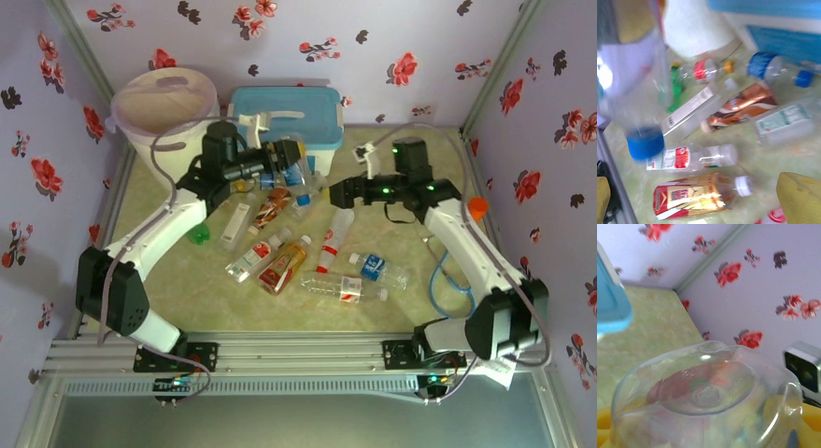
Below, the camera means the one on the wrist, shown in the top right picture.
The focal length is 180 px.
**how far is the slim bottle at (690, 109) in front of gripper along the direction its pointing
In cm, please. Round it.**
~31 cm.

